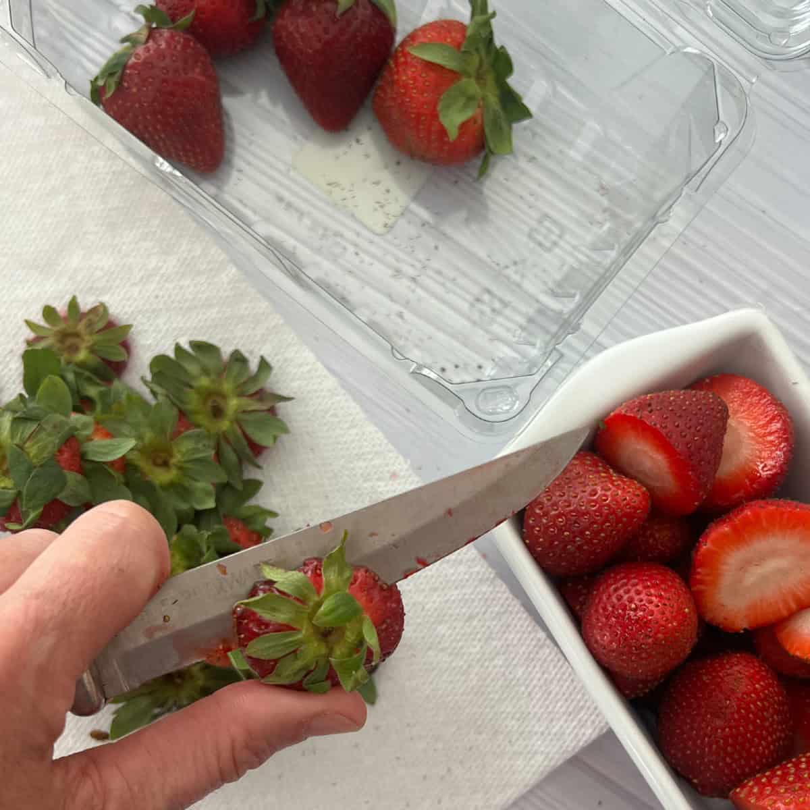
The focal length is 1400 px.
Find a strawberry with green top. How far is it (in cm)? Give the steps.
Location: (318, 625)
Endpoints: (237, 640), (402, 611)
Span in the image = √((402 - 237)² + (640 - 611)²) = 168 px
Actual span ≈ 3.8 cm
Depth = focal length × actual span / span in the image = 1400 × 3.8 / 168 = 31.7 cm
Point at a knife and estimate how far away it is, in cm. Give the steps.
Location: (370, 545)
Endpoints: (78, 683), (584, 436)
Span in the image = √((584 - 78)² + (683 - 436)²) = 563 px
Actual span ≈ 13.5 cm
Depth = focal length × actual span / span in the image = 1400 × 13.5 / 563 = 33.6 cm
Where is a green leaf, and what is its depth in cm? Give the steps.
Location: (278, 609)
Endpoints: (243, 599), (305, 617)
Span in the image = √((305 - 243)² + (617 - 599)²) = 65 px
Actual span ≈ 1.4 cm
Depth = focal length × actual span / span in the image = 1400 × 1.4 / 65 = 30.2 cm
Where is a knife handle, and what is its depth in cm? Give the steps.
Location: (88, 694)
Endpoints: (85, 716), (92, 665)
Span in the image = √((92 - 85)² + (716 - 665)²) = 51 px
Actual span ≈ 1.2 cm
Depth = focal length × actual span / span in the image = 1400 × 1.2 / 51 = 32.9 cm
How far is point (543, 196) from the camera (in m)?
0.456
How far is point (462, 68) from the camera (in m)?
0.417
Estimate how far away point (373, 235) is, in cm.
45.3
